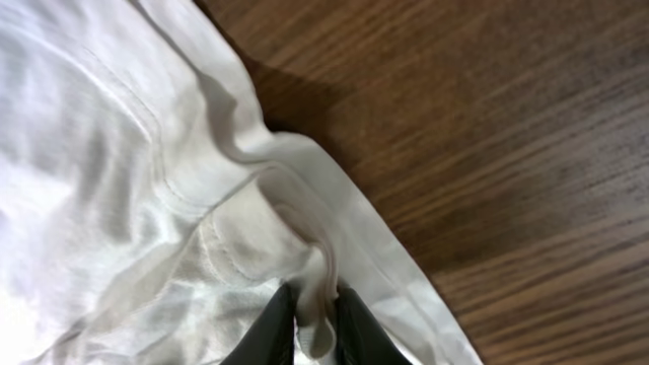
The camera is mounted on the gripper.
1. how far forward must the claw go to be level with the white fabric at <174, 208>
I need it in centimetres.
1.5 centimetres.
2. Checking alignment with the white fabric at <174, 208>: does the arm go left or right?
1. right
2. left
2
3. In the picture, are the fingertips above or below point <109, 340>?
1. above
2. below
1
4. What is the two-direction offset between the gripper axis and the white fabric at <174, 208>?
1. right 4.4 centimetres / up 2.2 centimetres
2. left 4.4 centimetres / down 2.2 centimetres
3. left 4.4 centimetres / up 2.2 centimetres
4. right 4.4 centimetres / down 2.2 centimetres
3
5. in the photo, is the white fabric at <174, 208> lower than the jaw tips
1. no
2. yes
1
